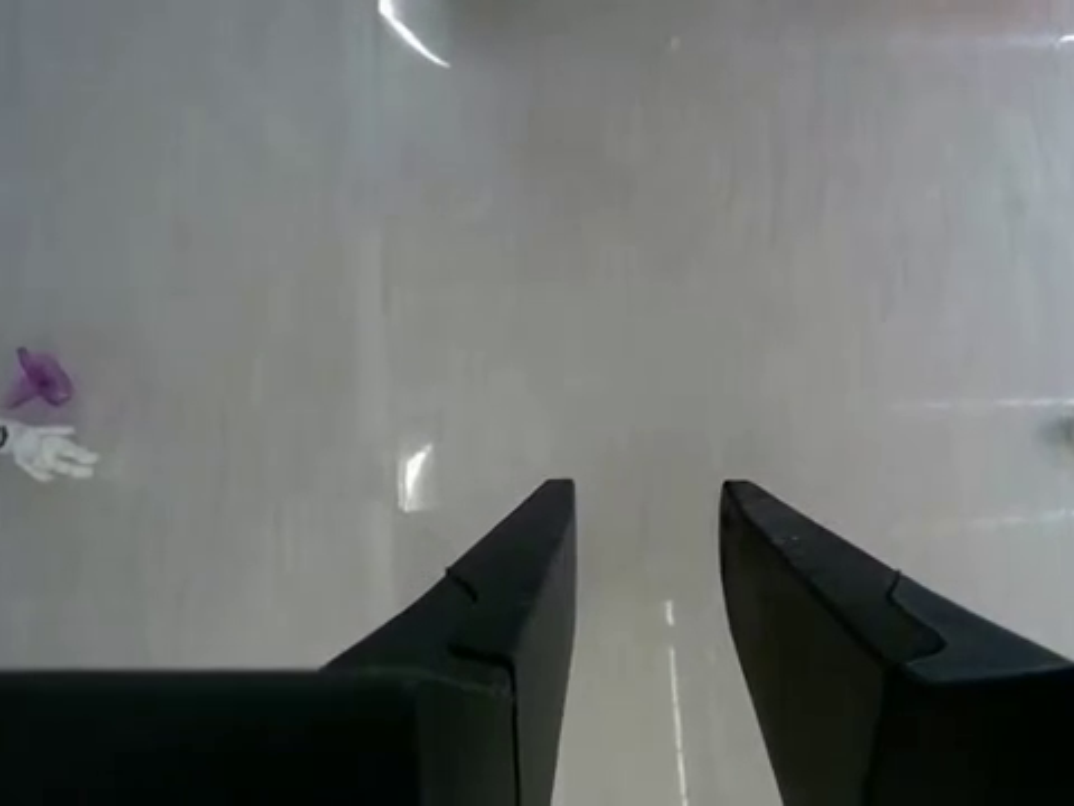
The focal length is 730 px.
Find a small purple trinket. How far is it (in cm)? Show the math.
Position in the image: (45, 381)
Endpoints: (18, 379), (73, 389)
Size in the image = sqrt((73 - 18)^2 + (389 - 379)^2) = 56 px
Actual size: about 1.9 cm
Depth = focal length * actual size / size in the image = 730 * 1.9 / 56 = 24.8 cm
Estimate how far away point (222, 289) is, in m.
0.262
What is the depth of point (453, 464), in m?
0.261
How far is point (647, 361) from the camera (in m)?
0.273
